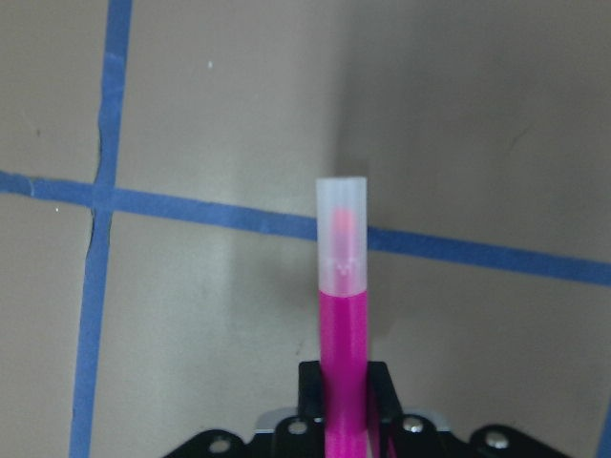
Q1. Camera-to-surface at (278, 372) range? (Unit: centimeters) Just the number.
A1. 20.2

Q2. please estimate depth for the surface at (18, 258)
(Unit: centimeters) Just the number.
A2. 19.8

Q3. So how far away from us is the surface at (23, 136) in this picture? (Unit: centimeters) Just the number.
A3. 19.1

Q4. Guess how far the surface at (473, 132) is from the lens. (Unit: centimeters) Just the number.
A4. 18.5

Q5. Need depth of the surface at (151, 26) from the camera. (Unit: centimeters) Just the number.
A5. 18.3

Q6. What's the distance from my viewpoint to the surface at (591, 59)? (Unit: centimeters) Just the number.
A6. 18.0

